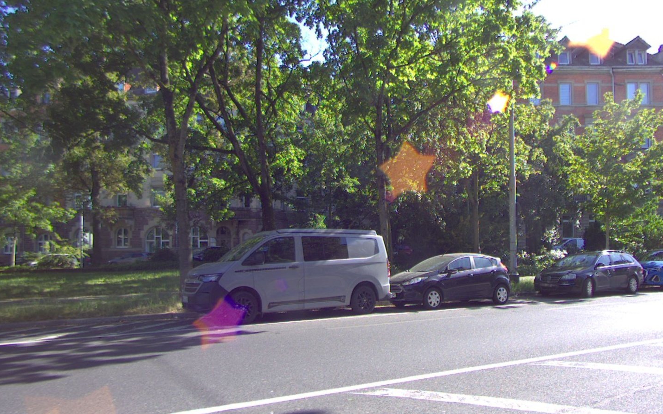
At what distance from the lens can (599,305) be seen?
1127 centimetres

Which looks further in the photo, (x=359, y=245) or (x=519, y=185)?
(x=519, y=185)

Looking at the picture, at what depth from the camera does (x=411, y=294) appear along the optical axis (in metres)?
11.8

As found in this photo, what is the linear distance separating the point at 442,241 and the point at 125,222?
3098 cm

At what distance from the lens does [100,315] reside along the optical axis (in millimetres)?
10190

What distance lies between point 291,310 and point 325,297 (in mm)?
1443

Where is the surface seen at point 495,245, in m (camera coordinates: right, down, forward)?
(9.35, 2.13, 25.85)

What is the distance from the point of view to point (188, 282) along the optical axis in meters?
9.86

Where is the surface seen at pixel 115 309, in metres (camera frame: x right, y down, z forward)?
(-5.03, 2.30, 10.56)

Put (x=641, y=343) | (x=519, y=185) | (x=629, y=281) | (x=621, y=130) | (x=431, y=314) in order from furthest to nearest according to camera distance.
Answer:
(x=519, y=185) > (x=621, y=130) > (x=629, y=281) > (x=431, y=314) > (x=641, y=343)

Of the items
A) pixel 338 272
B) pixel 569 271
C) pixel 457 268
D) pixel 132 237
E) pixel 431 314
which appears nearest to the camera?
pixel 431 314

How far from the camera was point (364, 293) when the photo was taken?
11059 mm

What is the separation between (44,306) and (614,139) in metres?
21.3

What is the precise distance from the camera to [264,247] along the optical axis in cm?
1176

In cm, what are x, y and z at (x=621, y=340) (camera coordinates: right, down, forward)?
(438, 195, 676)

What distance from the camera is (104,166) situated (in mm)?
27836

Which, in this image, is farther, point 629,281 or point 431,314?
point 629,281

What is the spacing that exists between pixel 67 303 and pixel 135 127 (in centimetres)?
1063

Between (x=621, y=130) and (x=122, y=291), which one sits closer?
(x=122, y=291)

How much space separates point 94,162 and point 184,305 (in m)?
24.5

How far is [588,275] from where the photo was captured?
14.9 metres

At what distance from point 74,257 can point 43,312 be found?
28.7 metres

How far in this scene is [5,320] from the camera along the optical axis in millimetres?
9570
